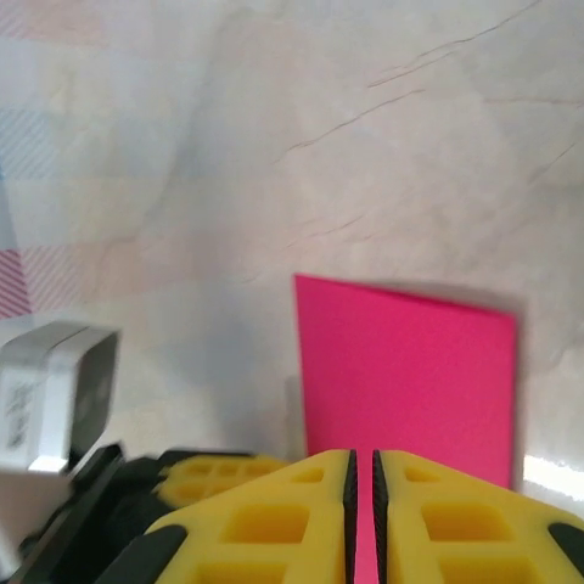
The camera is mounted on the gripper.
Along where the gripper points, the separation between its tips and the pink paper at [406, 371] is 2.3 inches.
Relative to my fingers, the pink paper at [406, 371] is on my right.
